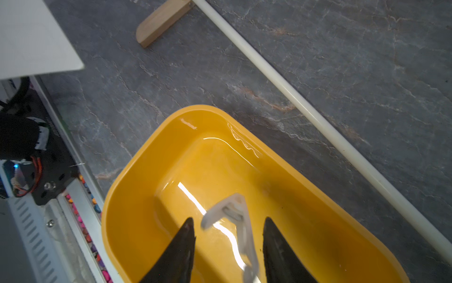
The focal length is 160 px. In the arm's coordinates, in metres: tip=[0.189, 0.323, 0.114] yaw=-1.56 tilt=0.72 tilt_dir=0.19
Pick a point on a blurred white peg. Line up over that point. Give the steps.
Blurred white peg: at (235, 220)
Going straight down, the gripper lands at: (240, 203)
Gap right in the picture: about -0.008 m
Gap up in the picture: about -0.019 m
Picture right, in the arm's axes = (cos(yaw), sin(yaw)) = (cos(-1.56), sin(-1.56)) = (0.011, -1.000)
Picture up, in the arm's axes = (-sin(yaw), cos(yaw)) = (1.000, 0.011)
Move = gap right * picture right + gap up * picture up = -0.008 * (0.011, -1.000) + (-0.019) * (1.000, 0.011) = (-0.019, 0.008) m
New position = tip + move = (0.189, 0.323) + (-0.019, 0.008) = (0.170, 0.331) m
Distance to move = sqrt((-0.019)^2 + 0.008^2) = 0.021 m
Lined up before the move (within 0.02 m)? 0.021 >= 0.02, so no
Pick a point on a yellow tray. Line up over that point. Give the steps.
Yellow tray: at (151, 171)
Going straight down, the gripper lands at: (240, 203)
Gap right in the picture: about -0.106 m
Gap up in the picture: about 0.033 m
Picture right, in the arm's axes = (cos(yaw), sin(yaw)) = (cos(-1.56), sin(-1.56)) = (0.011, -1.000)
Picture up, in the arm's axes = (-sin(yaw), cos(yaw)) = (1.000, 0.011)
Move = gap right * picture right + gap up * picture up = -0.106 * (0.011, -1.000) + 0.033 * (1.000, 0.011) = (0.032, 0.106) m
New position = tip + move = (0.189, 0.323) + (0.032, 0.106) = (0.221, 0.429) m
Distance to move = sqrt(0.032^2 + 0.106^2) = 0.111 m
Lined up before the move (within 0.02 m)? 0.111 >= 0.02, so no
